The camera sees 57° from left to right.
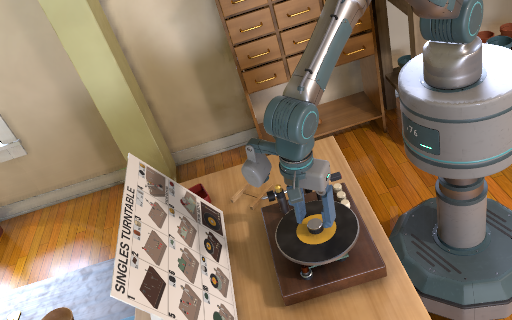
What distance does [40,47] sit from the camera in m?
2.412

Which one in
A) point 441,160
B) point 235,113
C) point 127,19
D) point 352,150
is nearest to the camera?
point 441,160

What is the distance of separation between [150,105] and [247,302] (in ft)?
6.190

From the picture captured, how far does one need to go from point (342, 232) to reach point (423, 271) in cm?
83.5

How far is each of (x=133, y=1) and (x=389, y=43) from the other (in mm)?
1368

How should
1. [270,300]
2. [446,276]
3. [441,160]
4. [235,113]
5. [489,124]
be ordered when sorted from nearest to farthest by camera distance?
[270,300]
[489,124]
[441,160]
[446,276]
[235,113]

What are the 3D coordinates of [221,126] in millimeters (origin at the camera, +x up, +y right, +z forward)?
(203, -209, 2842)

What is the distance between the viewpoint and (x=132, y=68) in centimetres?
255.0

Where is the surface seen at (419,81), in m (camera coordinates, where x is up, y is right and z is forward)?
(0.225, 0.468, 1.340)

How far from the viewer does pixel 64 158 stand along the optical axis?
9.204 feet

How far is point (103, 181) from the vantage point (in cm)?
292.5

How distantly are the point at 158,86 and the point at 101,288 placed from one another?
135.1 cm

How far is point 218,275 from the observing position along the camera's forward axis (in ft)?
3.391

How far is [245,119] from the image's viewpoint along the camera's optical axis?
9.314 feet

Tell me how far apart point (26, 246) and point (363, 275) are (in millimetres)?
2348

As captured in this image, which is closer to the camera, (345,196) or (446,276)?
(345,196)

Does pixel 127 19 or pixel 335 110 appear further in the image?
pixel 335 110

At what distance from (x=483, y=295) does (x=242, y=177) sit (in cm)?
91.4

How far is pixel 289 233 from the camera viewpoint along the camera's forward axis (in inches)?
39.73

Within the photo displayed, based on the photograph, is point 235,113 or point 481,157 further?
point 235,113

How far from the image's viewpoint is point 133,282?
82.4cm

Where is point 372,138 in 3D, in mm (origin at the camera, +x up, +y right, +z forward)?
(121, 655, 2636)

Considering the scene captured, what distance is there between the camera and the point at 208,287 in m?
0.976
